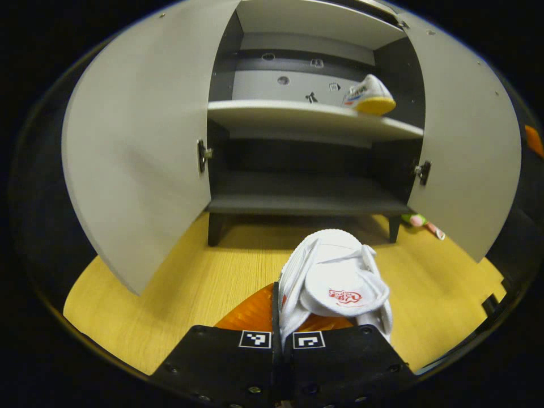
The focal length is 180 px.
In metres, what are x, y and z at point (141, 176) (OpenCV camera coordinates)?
(-0.131, -0.031, 0.145)

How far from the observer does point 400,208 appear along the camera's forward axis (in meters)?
0.323

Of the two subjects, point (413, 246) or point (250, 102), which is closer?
point (250, 102)

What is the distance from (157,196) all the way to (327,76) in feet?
2.013

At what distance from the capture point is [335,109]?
0.258m

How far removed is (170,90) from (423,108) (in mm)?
483

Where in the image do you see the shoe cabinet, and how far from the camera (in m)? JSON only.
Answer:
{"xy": [301, 192], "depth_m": 0.383}

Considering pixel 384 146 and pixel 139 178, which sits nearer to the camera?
pixel 139 178

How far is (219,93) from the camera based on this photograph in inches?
13.71

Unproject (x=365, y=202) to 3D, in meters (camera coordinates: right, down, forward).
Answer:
(0.197, -0.005, 0.348)

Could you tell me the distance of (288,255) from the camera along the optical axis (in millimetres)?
347

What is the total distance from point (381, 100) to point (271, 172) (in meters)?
0.370

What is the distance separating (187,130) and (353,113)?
10.76 inches

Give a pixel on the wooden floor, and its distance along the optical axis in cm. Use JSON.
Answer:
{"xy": [199, 283], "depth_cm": 27.2}

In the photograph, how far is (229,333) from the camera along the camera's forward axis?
0.062 meters

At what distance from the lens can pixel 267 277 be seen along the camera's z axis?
29.3 centimetres

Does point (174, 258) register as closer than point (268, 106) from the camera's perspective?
No

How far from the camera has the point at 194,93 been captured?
0.207 metres

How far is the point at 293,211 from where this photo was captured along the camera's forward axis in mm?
323
